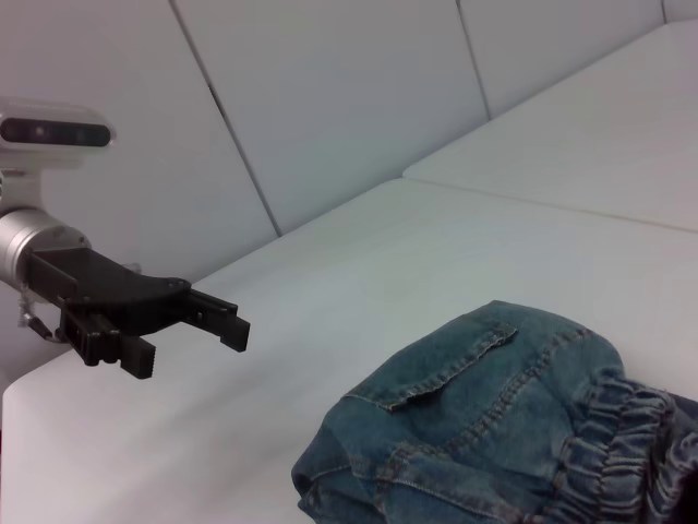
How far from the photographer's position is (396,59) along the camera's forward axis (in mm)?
936

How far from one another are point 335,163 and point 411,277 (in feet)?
1.10

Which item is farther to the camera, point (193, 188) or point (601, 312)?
point (193, 188)

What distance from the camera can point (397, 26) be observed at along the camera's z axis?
0.92 meters

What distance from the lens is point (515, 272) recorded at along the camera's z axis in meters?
0.59

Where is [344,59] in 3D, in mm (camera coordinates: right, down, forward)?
(-16, -278, 904)

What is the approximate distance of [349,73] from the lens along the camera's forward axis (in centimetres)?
91.2

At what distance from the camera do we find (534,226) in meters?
0.65

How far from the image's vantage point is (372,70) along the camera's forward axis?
0.93m

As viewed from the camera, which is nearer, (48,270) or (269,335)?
(48,270)

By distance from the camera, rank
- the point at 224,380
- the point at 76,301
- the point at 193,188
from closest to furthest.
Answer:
the point at 76,301
the point at 224,380
the point at 193,188

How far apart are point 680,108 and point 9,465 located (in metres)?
0.80

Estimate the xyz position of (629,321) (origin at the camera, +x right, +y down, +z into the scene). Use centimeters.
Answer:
(19.1, 4.1, 46.5)

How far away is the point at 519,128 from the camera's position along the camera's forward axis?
954mm

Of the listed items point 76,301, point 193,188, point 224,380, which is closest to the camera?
point 76,301

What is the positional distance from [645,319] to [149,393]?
453 mm

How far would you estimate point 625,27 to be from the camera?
3.544ft

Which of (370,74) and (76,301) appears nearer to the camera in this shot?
(76,301)

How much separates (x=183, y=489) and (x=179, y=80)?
520 millimetres

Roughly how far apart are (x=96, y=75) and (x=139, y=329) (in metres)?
0.47

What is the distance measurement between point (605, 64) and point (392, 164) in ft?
1.27

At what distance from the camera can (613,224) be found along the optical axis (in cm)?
59.2

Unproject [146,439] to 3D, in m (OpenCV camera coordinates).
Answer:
(-0.181, 0.152, 0.576)
